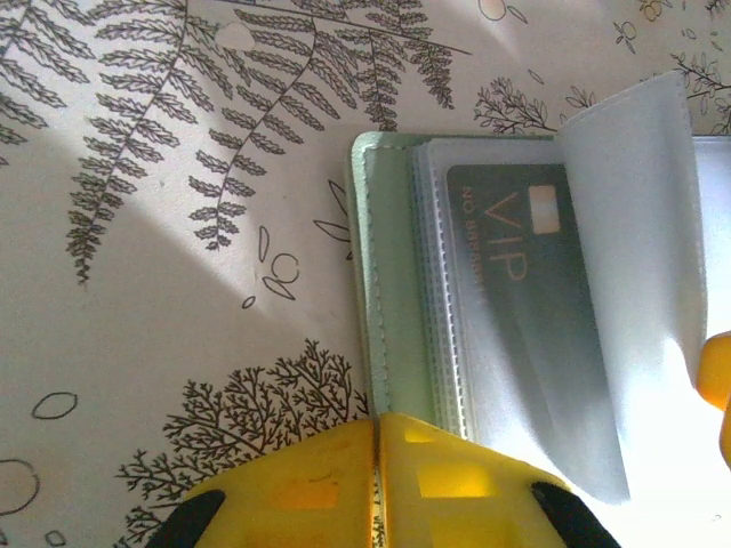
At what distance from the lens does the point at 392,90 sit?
0.102 meters

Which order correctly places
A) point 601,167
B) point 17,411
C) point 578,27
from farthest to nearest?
point 578,27
point 601,167
point 17,411

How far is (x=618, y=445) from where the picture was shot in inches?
4.22

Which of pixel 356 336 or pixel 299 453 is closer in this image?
pixel 299 453

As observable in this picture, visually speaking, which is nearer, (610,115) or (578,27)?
(610,115)

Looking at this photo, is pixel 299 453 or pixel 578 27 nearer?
pixel 299 453

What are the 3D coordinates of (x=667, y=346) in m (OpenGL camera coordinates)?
(0.065, -0.016, -0.096)

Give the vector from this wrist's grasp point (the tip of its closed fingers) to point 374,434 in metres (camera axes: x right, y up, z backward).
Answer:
(-0.001, 0.005, 0.011)

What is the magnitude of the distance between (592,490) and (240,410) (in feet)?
0.277

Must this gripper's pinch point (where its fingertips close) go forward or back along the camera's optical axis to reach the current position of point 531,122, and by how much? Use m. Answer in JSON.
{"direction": "forward", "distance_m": 0.024}

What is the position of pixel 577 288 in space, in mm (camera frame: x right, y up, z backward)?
(49, -3, -104)

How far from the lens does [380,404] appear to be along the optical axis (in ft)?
0.309

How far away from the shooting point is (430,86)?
0.106 metres

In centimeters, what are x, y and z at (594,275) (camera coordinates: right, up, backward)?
(5.0, 0.0, -9.9)

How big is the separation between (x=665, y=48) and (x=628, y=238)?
0.299ft

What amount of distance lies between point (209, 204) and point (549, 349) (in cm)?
7.9

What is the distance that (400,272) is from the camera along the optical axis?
0.098 m

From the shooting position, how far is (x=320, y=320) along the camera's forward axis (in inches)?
3.63

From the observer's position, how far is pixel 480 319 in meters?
0.094

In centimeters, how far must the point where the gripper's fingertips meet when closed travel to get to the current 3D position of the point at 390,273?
3.5

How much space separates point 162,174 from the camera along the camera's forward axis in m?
0.082

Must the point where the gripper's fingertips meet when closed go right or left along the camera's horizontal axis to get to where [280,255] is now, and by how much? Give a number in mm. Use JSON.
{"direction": "left", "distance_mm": 20}

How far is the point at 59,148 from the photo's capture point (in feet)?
0.248

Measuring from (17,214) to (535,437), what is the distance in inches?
4.29

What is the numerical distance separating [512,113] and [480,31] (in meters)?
0.022

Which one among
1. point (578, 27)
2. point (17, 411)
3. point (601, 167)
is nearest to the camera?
point (17, 411)

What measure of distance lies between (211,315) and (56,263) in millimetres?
27
